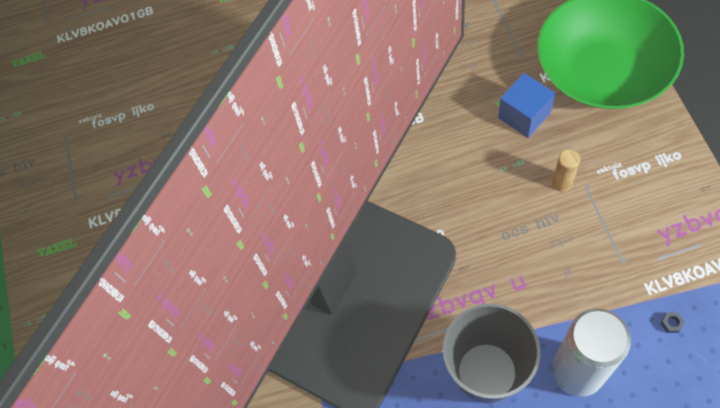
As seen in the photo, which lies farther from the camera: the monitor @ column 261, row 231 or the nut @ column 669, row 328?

the nut

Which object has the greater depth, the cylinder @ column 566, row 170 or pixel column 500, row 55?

pixel column 500, row 55

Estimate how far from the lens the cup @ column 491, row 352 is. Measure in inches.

about 32.7 inches

